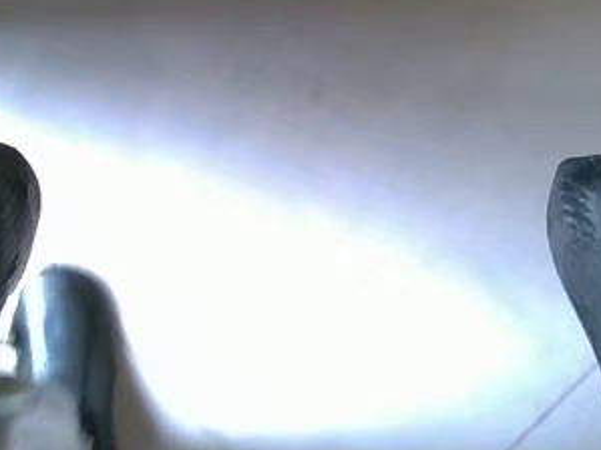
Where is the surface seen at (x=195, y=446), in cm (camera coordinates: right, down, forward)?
(-8.0, 16.5, 62.5)

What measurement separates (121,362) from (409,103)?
298 mm

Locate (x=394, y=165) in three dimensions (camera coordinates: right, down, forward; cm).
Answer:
(7.2, -4.7, 63.5)

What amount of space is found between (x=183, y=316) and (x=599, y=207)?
549mm

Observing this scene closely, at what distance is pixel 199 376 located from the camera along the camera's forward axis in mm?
625

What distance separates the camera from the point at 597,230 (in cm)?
9.3

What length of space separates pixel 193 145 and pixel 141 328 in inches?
5.71

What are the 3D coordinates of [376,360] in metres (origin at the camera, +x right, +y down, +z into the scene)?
(0.056, 0.101, 0.638)

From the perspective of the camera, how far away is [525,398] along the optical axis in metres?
0.649

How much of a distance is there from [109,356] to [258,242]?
0.143m

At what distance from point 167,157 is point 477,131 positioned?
0.241 m

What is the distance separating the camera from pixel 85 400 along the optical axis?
60.2cm

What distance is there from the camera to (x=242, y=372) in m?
0.628

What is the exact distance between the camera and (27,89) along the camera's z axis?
0.603m

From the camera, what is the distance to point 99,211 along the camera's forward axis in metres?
0.613

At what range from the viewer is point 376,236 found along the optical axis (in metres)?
0.634

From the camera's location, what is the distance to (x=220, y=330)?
62.6 centimetres

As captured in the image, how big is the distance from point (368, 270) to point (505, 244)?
107 millimetres
